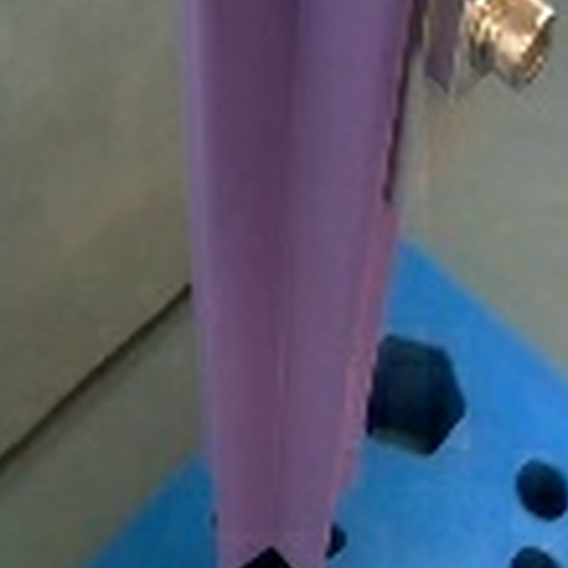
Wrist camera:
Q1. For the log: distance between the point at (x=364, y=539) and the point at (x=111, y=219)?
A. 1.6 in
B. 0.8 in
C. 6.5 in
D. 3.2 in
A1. C.

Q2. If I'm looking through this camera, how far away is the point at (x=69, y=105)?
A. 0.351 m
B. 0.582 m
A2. A.

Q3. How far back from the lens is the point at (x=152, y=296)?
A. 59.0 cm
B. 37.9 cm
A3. B.

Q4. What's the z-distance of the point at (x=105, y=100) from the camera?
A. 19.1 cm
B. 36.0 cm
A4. B.

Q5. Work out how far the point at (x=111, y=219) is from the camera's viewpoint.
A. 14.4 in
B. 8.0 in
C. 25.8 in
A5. A.

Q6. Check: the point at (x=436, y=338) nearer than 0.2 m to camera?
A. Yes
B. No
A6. B.

